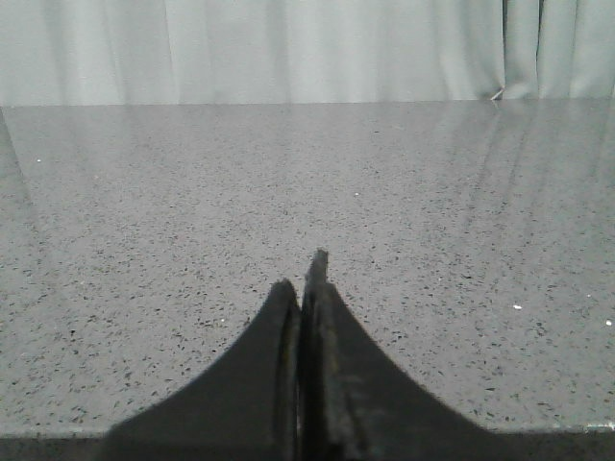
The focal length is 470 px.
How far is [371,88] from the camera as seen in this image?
2.518 ft

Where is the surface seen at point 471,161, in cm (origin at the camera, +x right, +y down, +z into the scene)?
(16.8, -4.9, 48.8)

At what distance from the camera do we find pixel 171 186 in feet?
1.435

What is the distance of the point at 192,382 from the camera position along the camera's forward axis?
0.069m

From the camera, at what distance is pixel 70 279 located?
293 mm

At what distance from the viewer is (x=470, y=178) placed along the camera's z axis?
44.4cm

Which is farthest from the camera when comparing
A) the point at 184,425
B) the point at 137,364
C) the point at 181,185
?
the point at 181,185

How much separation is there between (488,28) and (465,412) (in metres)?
0.670

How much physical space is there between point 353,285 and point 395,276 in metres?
0.029

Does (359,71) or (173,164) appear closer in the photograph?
(173,164)

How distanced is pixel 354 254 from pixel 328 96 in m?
0.506

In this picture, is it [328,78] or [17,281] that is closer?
[17,281]

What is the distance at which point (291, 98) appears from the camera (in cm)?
77.5

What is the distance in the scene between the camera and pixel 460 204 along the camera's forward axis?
1.275 ft

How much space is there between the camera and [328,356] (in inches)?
3.14

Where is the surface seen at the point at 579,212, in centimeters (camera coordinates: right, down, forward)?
(21.1, 0.3, 36.9)

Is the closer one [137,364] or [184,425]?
[184,425]

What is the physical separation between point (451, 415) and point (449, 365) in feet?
0.554

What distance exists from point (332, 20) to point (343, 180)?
15.23 inches

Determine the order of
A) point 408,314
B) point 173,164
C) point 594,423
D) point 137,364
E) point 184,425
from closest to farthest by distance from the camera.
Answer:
point 184,425
point 594,423
point 137,364
point 408,314
point 173,164

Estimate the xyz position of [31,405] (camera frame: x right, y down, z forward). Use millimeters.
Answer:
(-118, 84, 202)

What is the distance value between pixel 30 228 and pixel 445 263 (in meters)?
0.306

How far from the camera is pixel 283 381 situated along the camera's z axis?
0.074 meters
